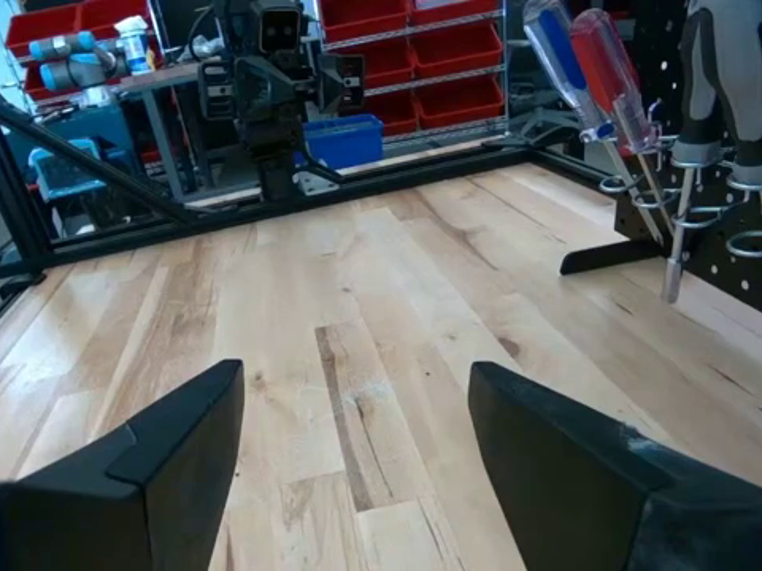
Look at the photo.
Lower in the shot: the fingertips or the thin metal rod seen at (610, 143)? the fingertips
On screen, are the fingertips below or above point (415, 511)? above
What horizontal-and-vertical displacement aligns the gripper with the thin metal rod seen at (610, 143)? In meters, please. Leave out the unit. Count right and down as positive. 0.201, -0.026
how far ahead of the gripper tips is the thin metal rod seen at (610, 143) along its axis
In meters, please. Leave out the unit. 0.279
